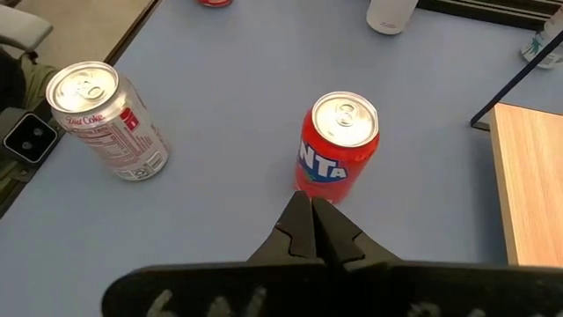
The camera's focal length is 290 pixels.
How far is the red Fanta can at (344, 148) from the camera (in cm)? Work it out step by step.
True size ≈ 5.9 cm
Edges: (301, 134), (370, 157)
Size in the image = √((370 - 301)² + (157 - 134)²) = 73 px
Depth = focal length × true size / size in the image = 290 × 5.9 / 73 = 23.4 cm
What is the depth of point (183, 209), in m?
0.314
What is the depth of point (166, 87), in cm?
39.1
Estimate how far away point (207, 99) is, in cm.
38.5
